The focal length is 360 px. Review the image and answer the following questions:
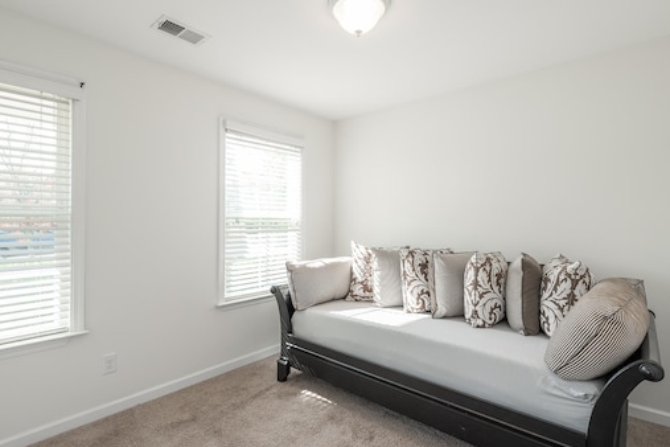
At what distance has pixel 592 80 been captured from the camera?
249 centimetres

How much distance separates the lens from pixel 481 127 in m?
3.02

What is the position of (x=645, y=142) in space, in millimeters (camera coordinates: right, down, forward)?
(2011, -525, 2297)

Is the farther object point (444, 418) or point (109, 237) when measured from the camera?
point (109, 237)

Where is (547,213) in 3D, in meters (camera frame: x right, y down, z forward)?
(1.60, -0.07, 2.68)

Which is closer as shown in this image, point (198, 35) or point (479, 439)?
point (479, 439)

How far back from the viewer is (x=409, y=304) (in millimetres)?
2686

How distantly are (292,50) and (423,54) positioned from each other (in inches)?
35.8

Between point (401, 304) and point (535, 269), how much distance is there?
1.02 metres

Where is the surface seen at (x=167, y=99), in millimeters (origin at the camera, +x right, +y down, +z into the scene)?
(-1252, -923, 2709)

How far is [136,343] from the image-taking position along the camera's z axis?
8.37 feet

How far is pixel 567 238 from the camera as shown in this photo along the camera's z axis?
259 cm

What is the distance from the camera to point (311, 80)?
117 inches

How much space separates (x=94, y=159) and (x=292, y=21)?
153cm

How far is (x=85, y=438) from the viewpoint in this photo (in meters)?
2.13

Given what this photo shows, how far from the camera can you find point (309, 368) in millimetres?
2715

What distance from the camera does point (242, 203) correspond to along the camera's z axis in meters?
3.25

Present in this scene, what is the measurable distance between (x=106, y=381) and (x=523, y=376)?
8.33 feet

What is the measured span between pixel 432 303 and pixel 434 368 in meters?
0.61

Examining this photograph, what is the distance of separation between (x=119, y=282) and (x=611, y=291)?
286cm
